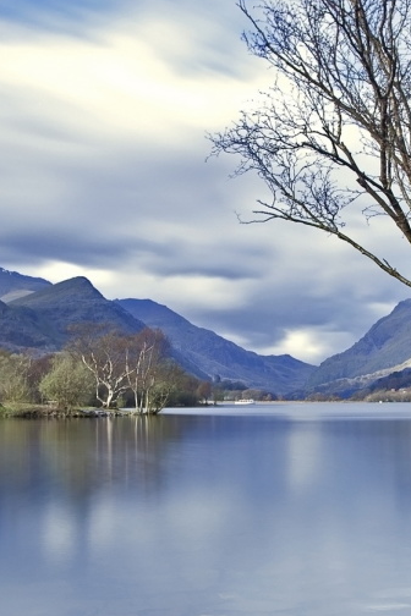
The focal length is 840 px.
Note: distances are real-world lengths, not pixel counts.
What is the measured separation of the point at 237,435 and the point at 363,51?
51540 millimetres

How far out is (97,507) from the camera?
73.9 ft

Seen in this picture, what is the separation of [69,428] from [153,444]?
70.5 ft

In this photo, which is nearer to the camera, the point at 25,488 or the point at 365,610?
the point at 365,610

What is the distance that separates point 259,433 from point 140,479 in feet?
126

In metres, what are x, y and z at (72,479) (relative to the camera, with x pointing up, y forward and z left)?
(-5.95, 29.47, 4.57)

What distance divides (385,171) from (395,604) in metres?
6.37

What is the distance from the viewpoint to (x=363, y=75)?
43.4 ft

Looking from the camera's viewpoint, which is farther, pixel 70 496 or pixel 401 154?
pixel 70 496

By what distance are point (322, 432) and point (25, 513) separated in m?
50.9

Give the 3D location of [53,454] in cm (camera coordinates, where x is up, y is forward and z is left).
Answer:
(-706, 4118, 732)

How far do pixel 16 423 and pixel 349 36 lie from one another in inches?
2817

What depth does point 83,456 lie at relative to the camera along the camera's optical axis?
39.6 m

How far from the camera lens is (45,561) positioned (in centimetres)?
1517

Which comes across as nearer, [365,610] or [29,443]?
[365,610]

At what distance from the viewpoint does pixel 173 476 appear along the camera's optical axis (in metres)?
31.6

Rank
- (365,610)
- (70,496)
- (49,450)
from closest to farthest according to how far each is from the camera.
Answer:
1. (365,610)
2. (70,496)
3. (49,450)

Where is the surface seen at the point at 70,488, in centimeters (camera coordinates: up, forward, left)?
(-569, 2687, 425)

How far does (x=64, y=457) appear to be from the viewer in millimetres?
38973

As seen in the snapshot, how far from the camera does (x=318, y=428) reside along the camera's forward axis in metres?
77.6

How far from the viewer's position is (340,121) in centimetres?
1322

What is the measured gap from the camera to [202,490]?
27022 millimetres

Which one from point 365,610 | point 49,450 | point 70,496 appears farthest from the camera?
point 49,450
